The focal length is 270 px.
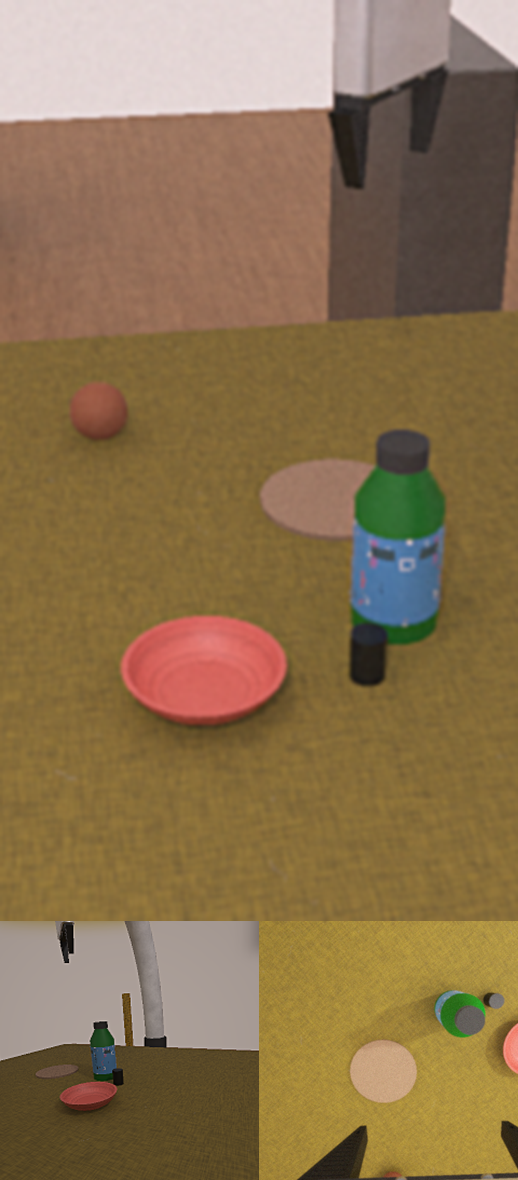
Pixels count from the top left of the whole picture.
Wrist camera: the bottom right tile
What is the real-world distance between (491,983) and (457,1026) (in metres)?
0.147

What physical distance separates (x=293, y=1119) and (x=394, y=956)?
303 mm

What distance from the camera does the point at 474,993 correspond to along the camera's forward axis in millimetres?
380

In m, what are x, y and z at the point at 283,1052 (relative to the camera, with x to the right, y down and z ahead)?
(-0.157, 0.002, 0.422)

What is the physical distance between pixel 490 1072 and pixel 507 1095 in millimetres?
50

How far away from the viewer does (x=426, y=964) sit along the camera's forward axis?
37.4 centimetres

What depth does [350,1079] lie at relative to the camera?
42.7 cm

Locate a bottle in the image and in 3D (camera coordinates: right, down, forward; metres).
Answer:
(460, 1013), at (0.075, -0.038, 0.269)

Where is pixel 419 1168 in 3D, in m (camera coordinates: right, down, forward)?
(0.056, 0.205, 0.463)

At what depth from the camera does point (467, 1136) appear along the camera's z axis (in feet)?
1.449

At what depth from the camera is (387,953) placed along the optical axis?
0.374 m

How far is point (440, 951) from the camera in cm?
36.8

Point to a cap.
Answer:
(493, 1000)

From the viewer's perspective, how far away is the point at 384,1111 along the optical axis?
1.438ft

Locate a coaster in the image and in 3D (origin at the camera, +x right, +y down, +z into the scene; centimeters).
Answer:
[383,1070], at (-0.7, 3.2, 41.6)

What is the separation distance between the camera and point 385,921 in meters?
0.363
